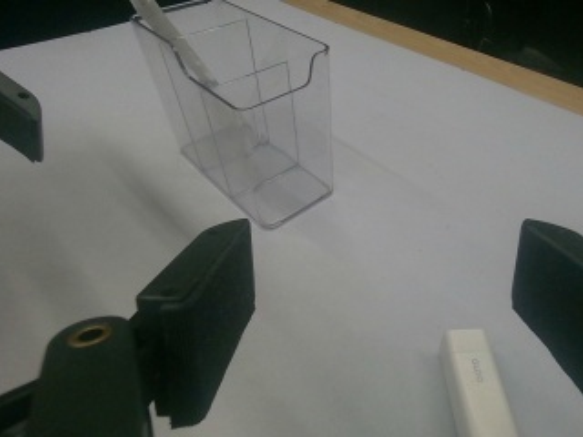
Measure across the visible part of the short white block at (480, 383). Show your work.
Actual span ≈ 2.2 cm
Edge pixels: (449, 393), (500, 378)
Span in pixels = sqrt((500 - 449)^2 + (393 - 378)^2) = 53 px
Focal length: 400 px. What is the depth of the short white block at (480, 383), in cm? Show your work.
Depth = focal length * actual span / span in pixels = 400 * 2.2 / 53 = 16.6 cm
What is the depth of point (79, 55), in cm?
44.9
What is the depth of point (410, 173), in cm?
29.7
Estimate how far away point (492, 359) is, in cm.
17.1
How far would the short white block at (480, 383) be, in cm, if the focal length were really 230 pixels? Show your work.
Depth = focal length * actual span / span in pixels = 230 * 2.2 / 53 = 9.5 cm
